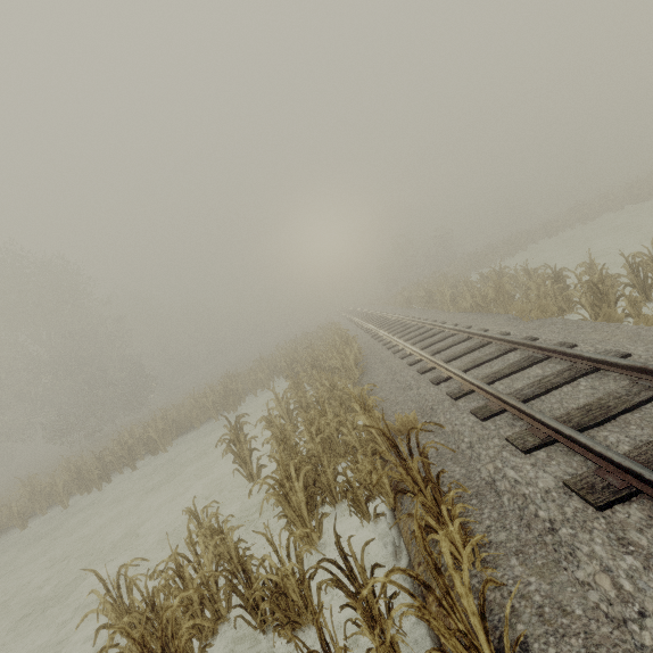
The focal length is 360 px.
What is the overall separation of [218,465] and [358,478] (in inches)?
323

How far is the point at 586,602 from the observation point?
9.63 ft

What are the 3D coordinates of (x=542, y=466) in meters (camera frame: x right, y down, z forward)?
(2.47, 1.61, 4.33)

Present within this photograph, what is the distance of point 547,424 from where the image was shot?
15.4 ft

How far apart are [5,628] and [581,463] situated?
12302 mm

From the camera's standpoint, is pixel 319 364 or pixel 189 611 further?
pixel 319 364

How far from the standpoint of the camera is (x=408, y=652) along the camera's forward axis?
4022 millimetres

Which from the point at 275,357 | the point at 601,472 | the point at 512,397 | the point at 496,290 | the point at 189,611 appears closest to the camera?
the point at 601,472

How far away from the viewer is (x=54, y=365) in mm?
32765

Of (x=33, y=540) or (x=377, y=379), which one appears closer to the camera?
(x=377, y=379)

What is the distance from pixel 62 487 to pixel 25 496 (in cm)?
188

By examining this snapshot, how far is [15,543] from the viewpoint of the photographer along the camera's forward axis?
48.2 feet

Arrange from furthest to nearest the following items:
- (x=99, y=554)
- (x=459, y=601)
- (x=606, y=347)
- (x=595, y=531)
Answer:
(x=99, y=554), (x=606, y=347), (x=459, y=601), (x=595, y=531)

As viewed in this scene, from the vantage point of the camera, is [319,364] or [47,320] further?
[47,320]

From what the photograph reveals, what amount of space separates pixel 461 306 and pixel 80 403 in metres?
31.7

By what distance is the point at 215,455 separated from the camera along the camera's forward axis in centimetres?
1434

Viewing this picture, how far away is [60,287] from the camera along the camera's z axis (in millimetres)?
30725

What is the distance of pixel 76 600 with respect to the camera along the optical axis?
821cm

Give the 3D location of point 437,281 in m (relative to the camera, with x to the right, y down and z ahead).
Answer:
(8.10, -3.34, 26.96)

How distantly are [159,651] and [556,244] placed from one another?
1372 inches

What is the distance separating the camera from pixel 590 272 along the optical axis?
11.6 m
